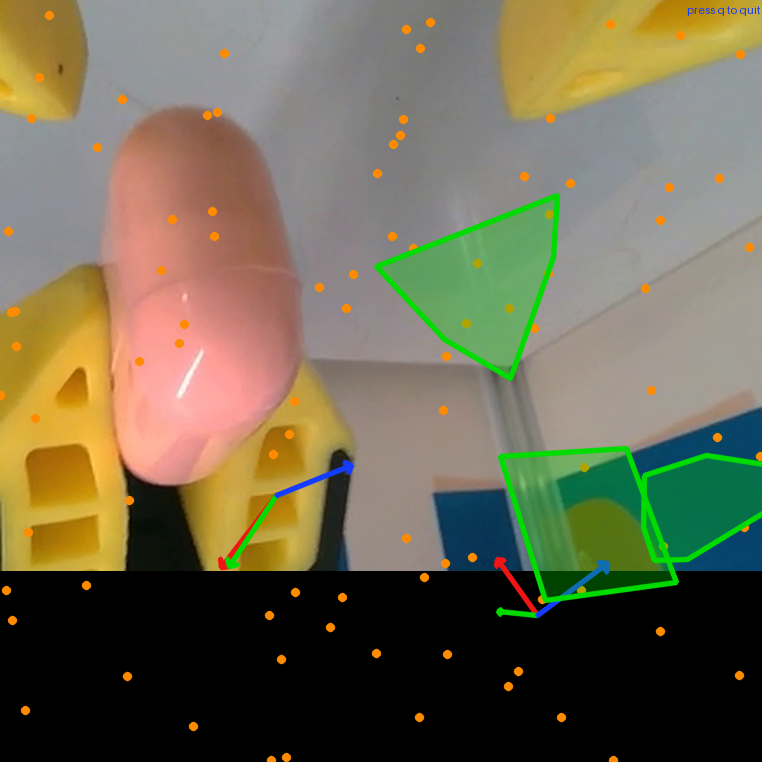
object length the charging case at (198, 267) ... 4.9 centimetres.
